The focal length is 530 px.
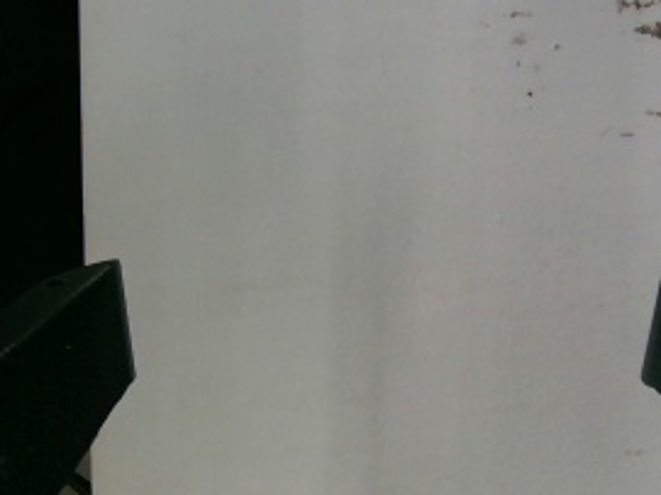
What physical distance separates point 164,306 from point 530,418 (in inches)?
6.14

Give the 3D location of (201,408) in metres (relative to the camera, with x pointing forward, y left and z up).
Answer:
(0.221, 0.054, -0.067)

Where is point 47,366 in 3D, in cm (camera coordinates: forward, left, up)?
(7.2, 3.8, -1.6)

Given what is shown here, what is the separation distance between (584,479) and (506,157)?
0.434 feet

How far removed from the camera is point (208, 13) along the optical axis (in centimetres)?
22.2

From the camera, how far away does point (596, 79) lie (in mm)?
209

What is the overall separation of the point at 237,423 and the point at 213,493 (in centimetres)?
3.2

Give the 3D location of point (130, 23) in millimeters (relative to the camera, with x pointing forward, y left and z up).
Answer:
(224, 85, 95)

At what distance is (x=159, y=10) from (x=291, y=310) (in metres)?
0.14

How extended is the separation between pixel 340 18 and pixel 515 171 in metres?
0.10

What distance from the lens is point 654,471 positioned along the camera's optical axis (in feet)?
0.68

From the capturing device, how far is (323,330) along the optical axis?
0.712ft

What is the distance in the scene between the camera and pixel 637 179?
0.21 meters

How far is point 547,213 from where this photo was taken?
0.691 feet

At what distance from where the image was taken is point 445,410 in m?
0.21

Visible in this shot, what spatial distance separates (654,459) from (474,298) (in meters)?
0.10

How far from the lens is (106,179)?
0.737 ft

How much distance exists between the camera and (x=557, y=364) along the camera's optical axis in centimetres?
21.0
